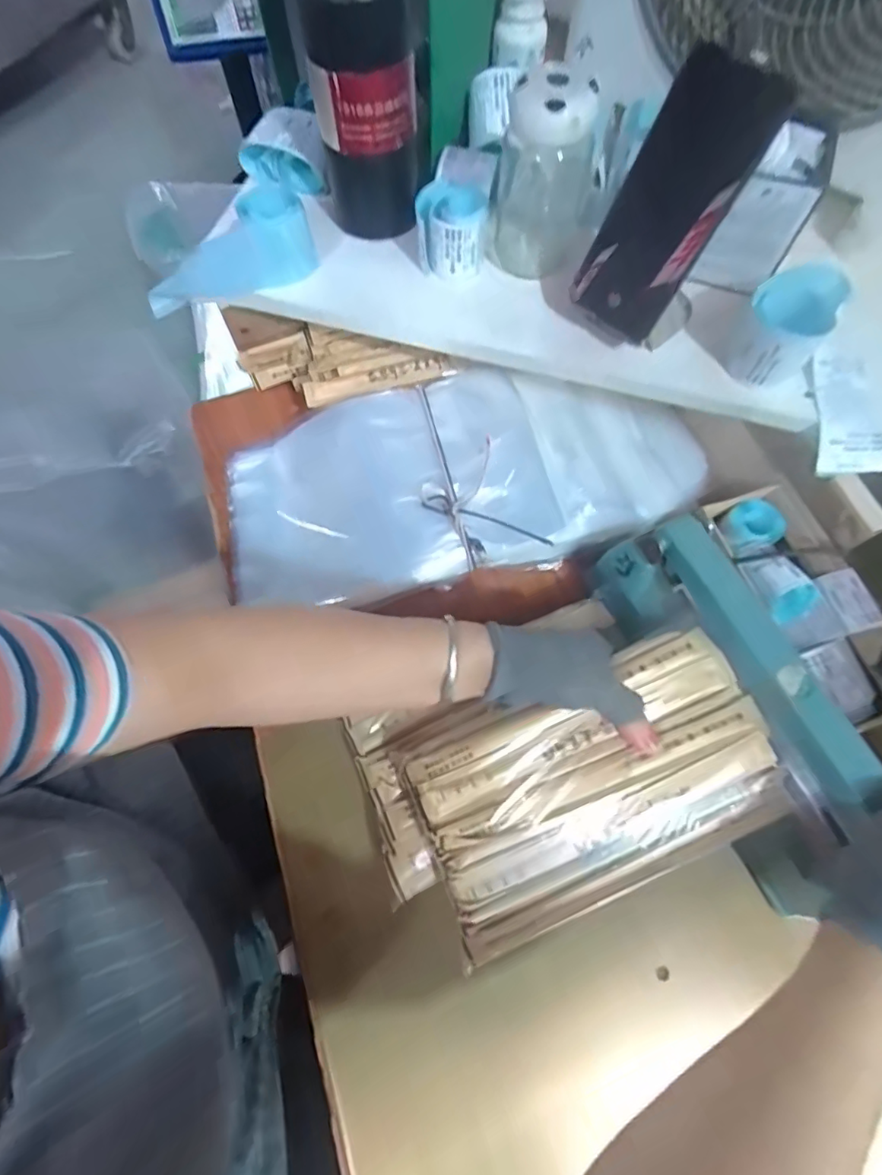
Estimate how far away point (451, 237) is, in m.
0.440
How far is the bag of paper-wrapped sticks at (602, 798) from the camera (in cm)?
35.4
